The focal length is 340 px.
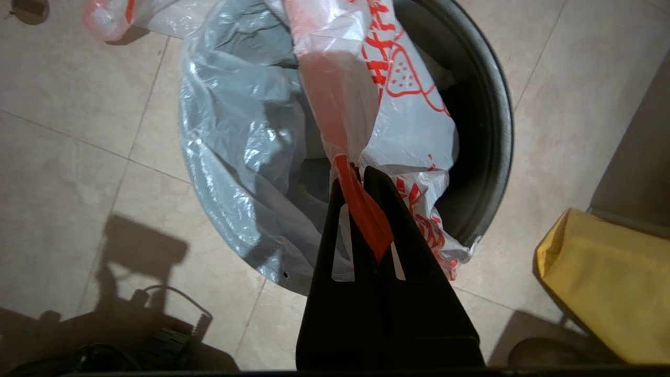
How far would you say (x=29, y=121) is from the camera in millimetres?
570

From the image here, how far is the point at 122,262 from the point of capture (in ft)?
2.064

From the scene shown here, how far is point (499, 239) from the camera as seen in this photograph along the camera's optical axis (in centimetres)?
64.8

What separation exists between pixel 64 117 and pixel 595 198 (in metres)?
0.979

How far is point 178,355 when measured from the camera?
0.562 meters

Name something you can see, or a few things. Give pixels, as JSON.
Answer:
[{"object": "full trash bag", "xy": [397, 120]}]

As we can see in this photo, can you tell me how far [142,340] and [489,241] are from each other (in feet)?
2.295

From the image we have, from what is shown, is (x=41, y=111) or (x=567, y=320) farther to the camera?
(x=567, y=320)

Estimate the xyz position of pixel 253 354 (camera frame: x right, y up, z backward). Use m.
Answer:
(-0.164, -0.327, -0.662)

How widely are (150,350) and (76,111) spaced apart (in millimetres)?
423

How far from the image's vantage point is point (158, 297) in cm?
64.0

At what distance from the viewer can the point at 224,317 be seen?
0.649 m

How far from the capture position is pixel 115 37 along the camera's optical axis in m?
0.529

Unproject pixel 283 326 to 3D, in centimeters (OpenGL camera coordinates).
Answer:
(-10.3, -26.9, -65.5)

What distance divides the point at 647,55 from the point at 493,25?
0.299 meters

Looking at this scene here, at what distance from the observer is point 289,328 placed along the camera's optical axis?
2.149ft
